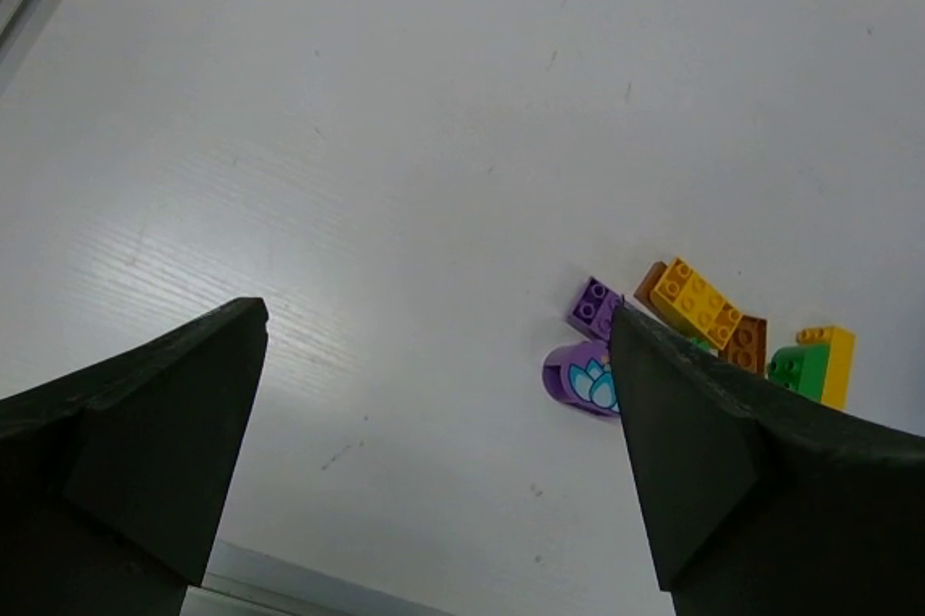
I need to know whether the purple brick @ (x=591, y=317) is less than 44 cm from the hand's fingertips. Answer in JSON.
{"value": true}
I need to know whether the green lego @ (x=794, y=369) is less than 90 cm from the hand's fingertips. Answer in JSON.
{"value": true}
